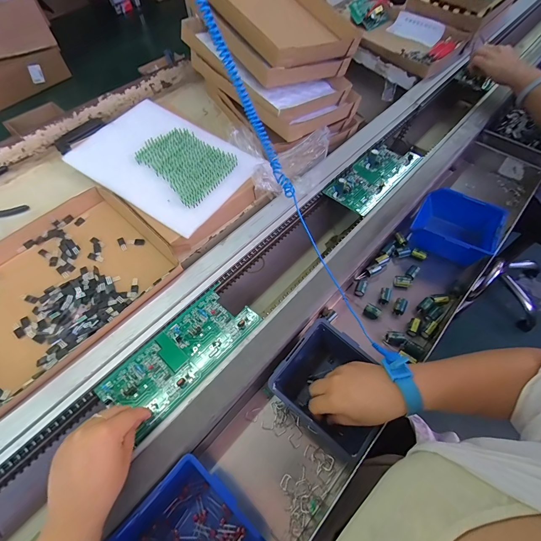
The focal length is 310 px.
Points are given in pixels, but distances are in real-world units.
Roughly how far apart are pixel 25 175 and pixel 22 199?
2.78 inches

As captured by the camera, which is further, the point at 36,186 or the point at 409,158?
the point at 409,158

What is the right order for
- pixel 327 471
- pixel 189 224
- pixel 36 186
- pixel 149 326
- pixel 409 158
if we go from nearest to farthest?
pixel 327 471
pixel 149 326
pixel 189 224
pixel 36 186
pixel 409 158

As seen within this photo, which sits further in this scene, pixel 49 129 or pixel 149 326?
pixel 49 129

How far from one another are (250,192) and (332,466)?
46.1cm

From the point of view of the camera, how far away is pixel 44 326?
442 mm

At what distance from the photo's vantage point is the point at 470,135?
674 millimetres

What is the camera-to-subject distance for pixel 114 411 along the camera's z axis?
1.133 feet

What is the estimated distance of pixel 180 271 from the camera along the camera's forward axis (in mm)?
489

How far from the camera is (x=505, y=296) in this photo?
1.237 m

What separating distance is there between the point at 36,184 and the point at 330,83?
64.2 cm

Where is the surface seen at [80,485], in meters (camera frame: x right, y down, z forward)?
(-0.173, 0.197, 0.279)

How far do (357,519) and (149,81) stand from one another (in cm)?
87.3

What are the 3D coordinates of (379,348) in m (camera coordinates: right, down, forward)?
(0.135, 0.097, 0.380)

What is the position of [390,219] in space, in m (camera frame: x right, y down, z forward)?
(0.216, -0.091, 0.550)

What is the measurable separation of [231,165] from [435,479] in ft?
1.754

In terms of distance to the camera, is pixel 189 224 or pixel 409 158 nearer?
pixel 189 224

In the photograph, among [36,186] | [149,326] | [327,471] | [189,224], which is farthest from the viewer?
[36,186]

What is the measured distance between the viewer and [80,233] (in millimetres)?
520

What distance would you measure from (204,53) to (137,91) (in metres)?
0.192

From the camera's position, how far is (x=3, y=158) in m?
0.583

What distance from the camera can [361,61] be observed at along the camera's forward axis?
2.868 ft

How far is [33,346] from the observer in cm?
43.0
